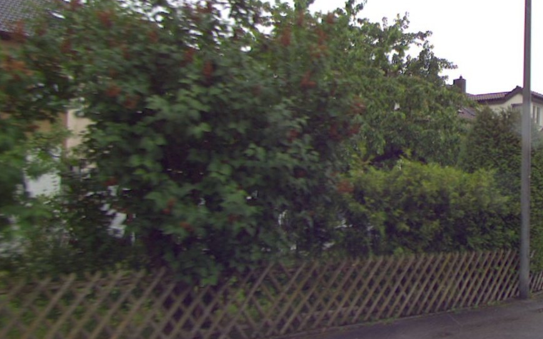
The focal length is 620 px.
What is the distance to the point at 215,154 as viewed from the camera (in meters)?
6.17

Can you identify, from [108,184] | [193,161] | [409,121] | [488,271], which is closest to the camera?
[108,184]

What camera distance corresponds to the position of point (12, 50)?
5823mm

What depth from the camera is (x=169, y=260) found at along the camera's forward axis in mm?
6536

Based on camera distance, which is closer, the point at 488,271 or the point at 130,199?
the point at 130,199

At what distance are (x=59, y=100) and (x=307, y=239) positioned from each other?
3.28m

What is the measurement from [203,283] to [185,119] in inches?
56.6

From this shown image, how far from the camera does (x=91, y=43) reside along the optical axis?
6.29 m

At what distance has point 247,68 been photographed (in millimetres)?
6341

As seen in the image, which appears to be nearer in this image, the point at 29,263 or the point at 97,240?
the point at 29,263

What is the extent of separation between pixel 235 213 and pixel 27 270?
79.4 inches

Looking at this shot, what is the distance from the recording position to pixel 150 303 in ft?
22.5

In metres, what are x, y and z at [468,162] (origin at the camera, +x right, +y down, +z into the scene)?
(3.39, -0.12, 10.38)

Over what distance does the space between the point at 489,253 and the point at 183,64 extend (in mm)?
5487

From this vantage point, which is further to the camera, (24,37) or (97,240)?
(97,240)

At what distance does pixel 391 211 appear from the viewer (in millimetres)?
8423

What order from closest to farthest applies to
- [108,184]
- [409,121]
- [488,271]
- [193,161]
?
1. [108,184]
2. [193,161]
3. [488,271]
4. [409,121]

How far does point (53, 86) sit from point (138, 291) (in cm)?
216

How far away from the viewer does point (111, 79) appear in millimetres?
5793

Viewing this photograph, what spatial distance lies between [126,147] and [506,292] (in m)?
6.58

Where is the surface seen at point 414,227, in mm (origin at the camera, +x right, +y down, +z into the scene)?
(2002, 783, 8534)

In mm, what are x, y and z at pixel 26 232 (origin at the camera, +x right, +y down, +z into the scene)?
(-1913, 488, 5240)

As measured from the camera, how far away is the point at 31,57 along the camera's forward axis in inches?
242
